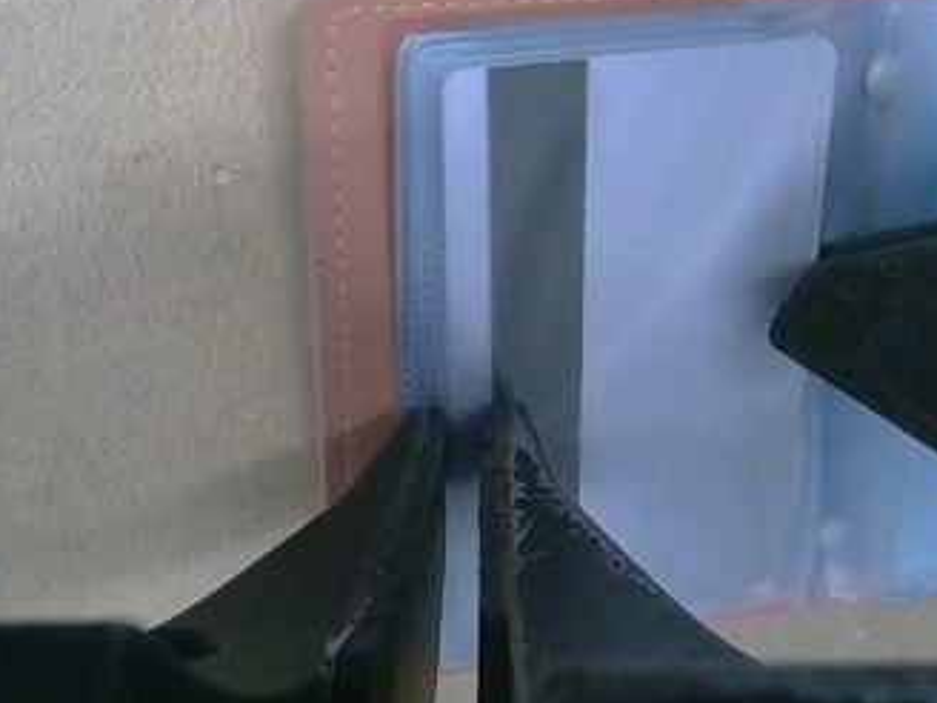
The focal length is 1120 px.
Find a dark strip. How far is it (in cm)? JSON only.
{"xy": [535, 101], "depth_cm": 14.0}
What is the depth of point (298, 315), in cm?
14.7
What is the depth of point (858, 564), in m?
0.18
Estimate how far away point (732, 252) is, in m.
0.15
